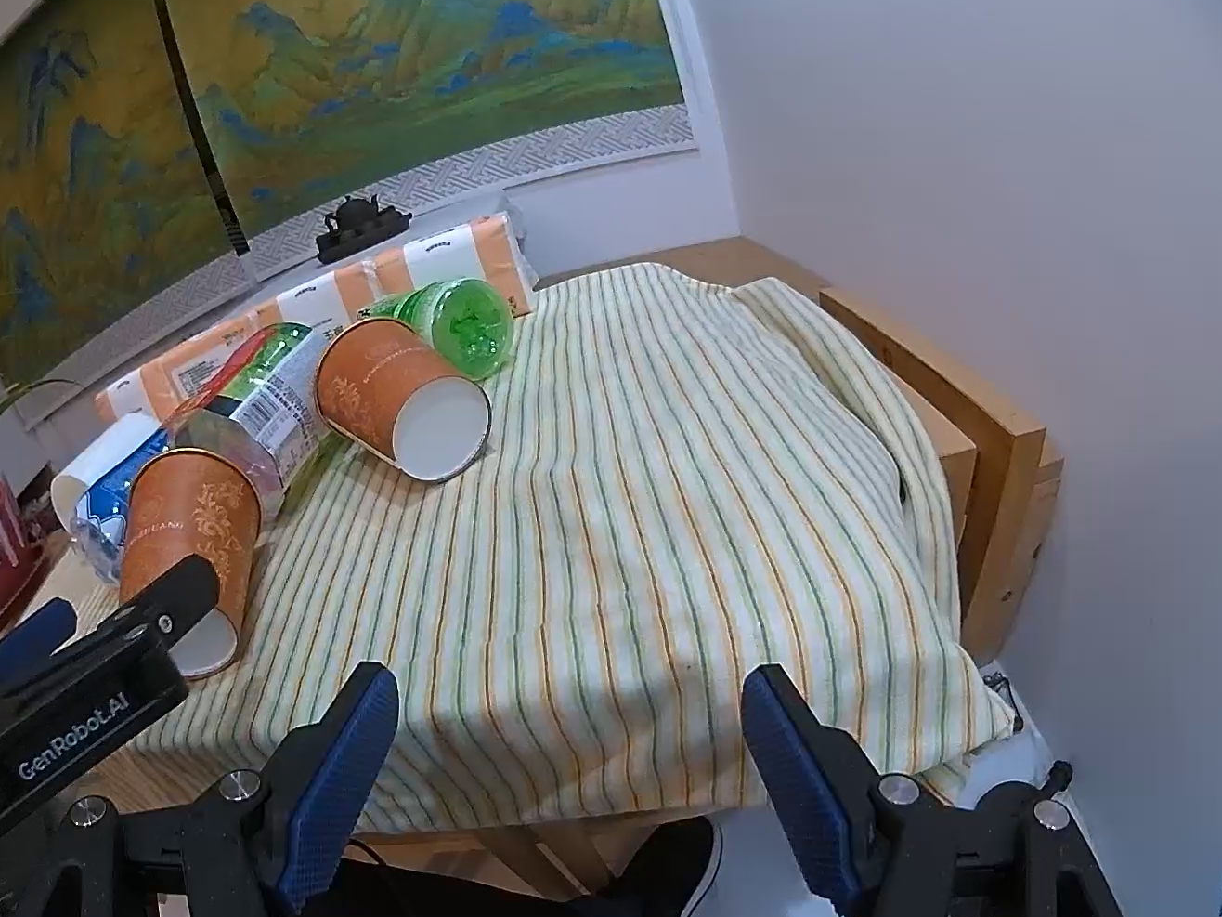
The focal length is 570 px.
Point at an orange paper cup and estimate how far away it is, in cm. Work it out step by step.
Position in the image: (386, 387)
Opposite edges: (365, 446), (441, 357)
Size in the image = sqrt((441 - 365)^2 + (446 - 357)^2) = 117 px
Real size: about 5.5 cm
Distance from the camera = focal length * real size / size in the image = 570 * 5.5 / 117 = 26.8 cm
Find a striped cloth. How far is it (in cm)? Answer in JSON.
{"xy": [706, 489], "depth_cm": 21.1}
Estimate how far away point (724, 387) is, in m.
0.270
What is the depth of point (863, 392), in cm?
26.7
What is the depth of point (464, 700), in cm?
16.9
